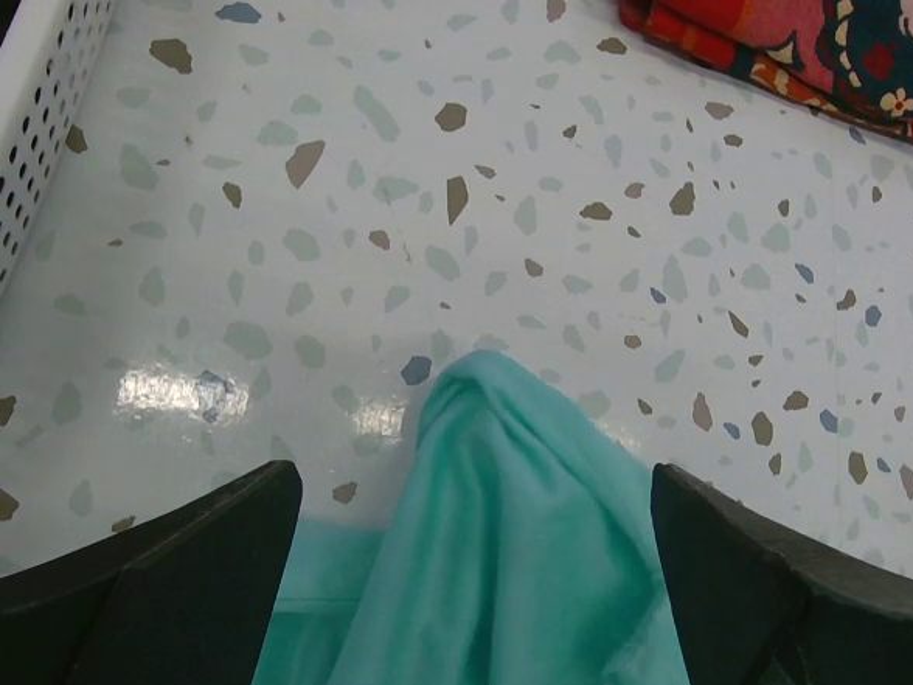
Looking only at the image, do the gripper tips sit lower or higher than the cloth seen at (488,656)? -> In the image, the gripper tips appear higher than the cloth seen at (488,656).
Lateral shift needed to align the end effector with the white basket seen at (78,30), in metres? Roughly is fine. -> 0.15 metres left, more or less.
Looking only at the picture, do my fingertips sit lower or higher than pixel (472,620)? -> The fingertips are higher in the picture.
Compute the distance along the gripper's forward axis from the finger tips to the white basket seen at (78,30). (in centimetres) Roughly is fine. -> 16 centimetres ahead.
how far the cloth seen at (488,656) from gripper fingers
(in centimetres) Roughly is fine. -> That's about 12 centimetres.
